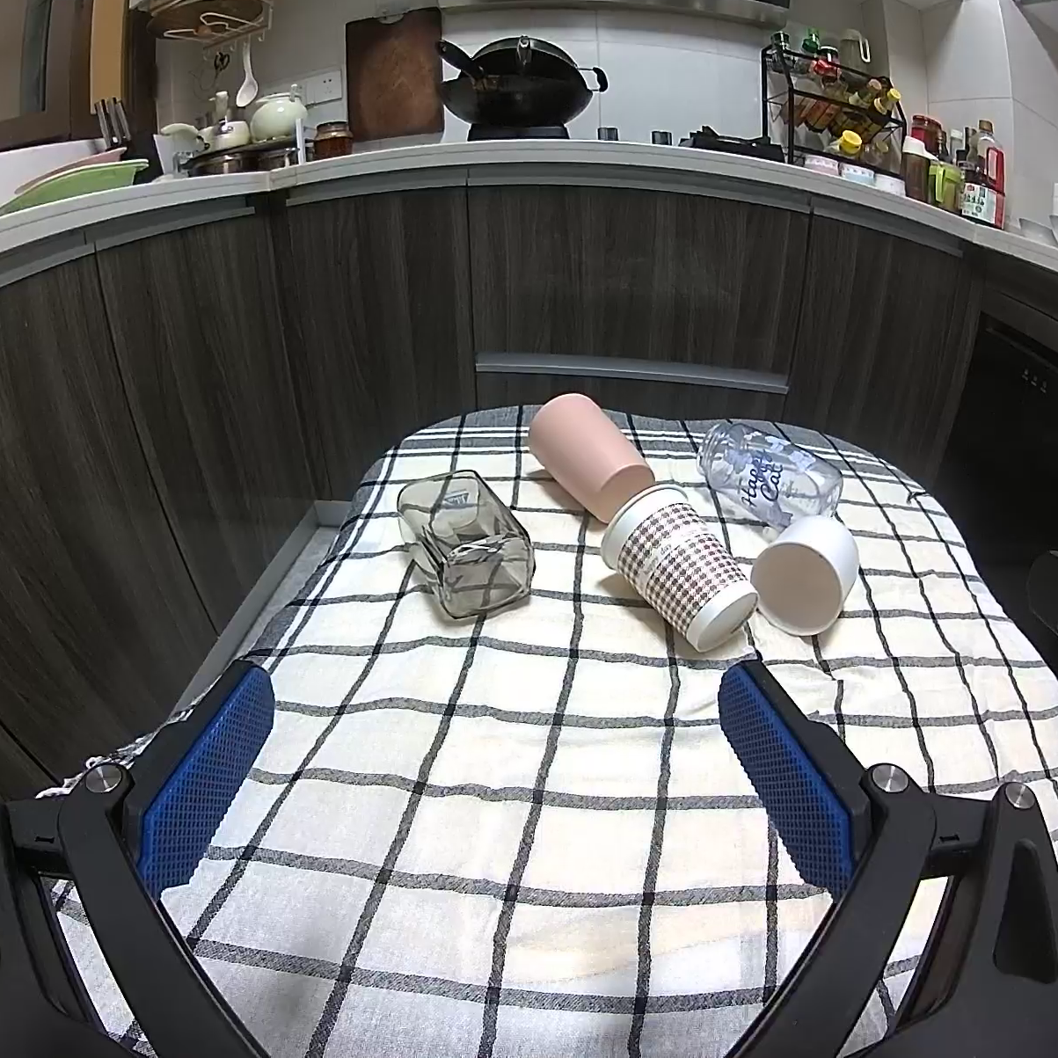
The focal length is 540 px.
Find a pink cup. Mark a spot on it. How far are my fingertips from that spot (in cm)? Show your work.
Where the fingertips would meet: pixel (495, 652), depth ≈ 13.1 cm
Pink cup: pixel (572, 436), depth ≈ 43.6 cm
Forward = object depth − fingertip depth = 43.6 − 13.1 = 30.5 cm
Right of the fingertips ≈ 6.3 cm
Down from the fingertips ≈ -9.6 cm
Straight-line distance = √(forward² + right² + down²) = √(30.5² + 6.3² + (-9.6)²) = 32.6 cm
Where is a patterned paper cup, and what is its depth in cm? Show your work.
Position in the image: (666, 551)
Opposite edges: (646, 601), (713, 534)
Span in the image = √((713 − 646)² + (601 − 534)²) = 95 px
True span ≈ 5.8 cm
Distance from the camera = focal length × true span / span in the image = 540 × 5.8 / 95 = 33.0 cm
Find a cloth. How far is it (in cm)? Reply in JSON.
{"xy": [499, 833], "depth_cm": 22.1}
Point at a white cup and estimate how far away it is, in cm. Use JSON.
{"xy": [802, 575], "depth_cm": 30.3}
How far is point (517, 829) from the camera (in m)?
0.22
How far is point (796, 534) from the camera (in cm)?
31.0
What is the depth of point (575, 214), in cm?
79.5
